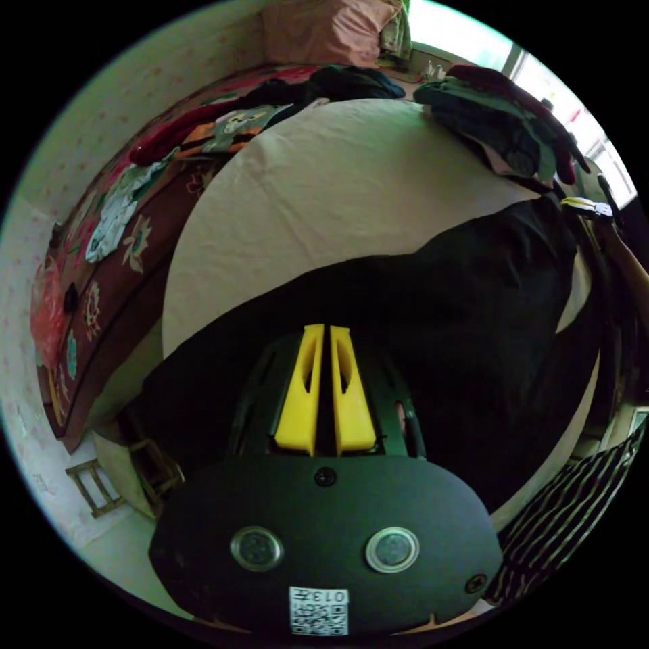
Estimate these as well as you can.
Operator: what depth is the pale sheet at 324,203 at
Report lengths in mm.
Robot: ~197mm
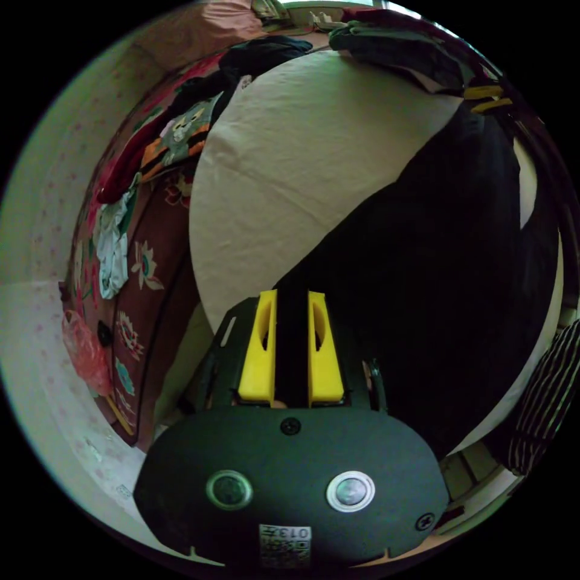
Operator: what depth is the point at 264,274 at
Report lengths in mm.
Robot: ~203mm
